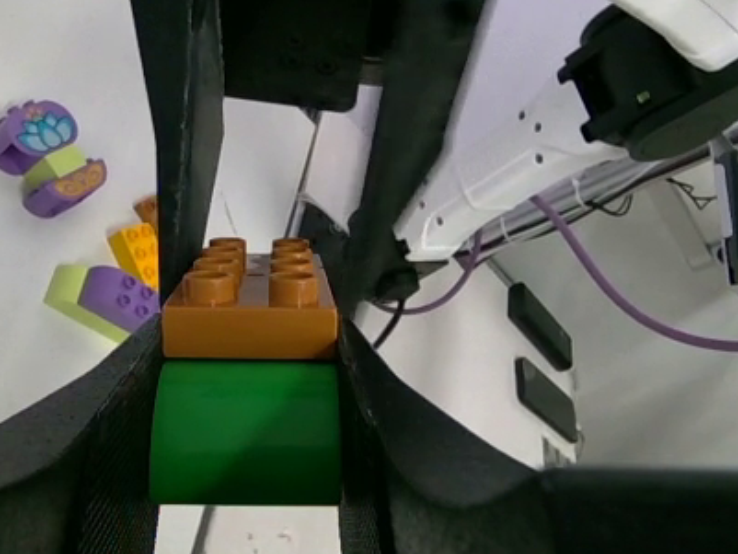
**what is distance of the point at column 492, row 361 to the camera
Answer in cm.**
~101.4 cm

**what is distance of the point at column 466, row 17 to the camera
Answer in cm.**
~14.7 cm

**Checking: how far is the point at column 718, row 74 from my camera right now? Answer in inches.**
~16.8 in

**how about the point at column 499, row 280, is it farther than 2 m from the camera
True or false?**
false

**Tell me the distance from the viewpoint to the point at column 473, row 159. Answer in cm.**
~56.6 cm

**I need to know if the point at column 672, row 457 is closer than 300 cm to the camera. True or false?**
true

